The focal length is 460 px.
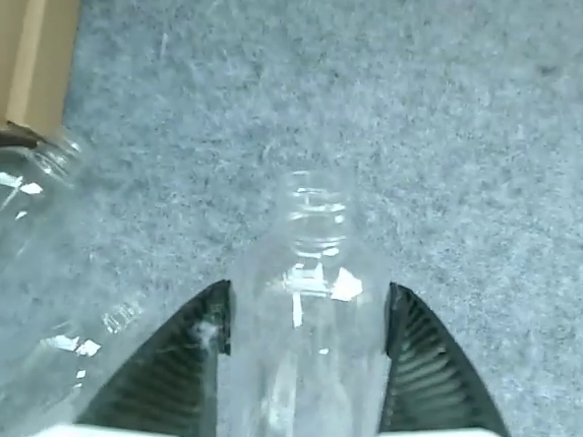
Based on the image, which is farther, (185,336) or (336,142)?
(336,142)

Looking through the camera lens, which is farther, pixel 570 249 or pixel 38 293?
pixel 570 249

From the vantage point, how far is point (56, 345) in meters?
0.202

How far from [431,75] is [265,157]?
94mm

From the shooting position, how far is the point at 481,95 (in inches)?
9.09

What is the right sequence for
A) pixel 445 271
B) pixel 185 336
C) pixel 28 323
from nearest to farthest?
pixel 185 336
pixel 28 323
pixel 445 271

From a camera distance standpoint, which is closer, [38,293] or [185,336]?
[185,336]

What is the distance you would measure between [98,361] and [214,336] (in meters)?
0.124

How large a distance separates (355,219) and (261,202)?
0.149 feet

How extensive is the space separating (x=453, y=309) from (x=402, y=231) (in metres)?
0.047

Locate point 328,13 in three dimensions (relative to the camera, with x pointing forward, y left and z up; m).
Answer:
(0.221, -0.018, 0.099)

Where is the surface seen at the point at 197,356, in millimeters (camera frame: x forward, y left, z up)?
(98, 20, -29)

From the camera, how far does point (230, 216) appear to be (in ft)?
0.698

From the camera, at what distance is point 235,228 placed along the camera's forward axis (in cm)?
21.3

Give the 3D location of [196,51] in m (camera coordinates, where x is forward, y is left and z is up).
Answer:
(0.212, 0.043, 0.077)

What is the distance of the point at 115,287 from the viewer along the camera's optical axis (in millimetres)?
206

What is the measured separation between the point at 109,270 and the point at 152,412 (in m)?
0.135

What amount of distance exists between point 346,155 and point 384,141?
0.021 meters

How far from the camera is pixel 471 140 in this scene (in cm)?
23.0

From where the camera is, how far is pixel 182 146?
0.210 metres

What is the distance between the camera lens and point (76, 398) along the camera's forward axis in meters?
0.203

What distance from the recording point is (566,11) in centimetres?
23.9

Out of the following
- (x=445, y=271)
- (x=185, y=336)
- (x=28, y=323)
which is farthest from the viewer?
(x=445, y=271)
